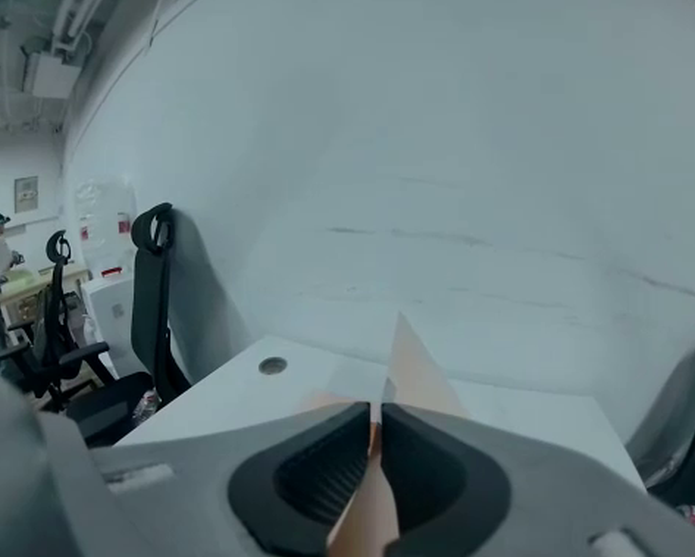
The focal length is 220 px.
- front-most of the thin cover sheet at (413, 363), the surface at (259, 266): the thin cover sheet at (413, 363)
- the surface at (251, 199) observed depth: 55cm
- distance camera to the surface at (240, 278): 63cm
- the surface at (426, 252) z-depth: 42cm
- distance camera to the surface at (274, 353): 54cm
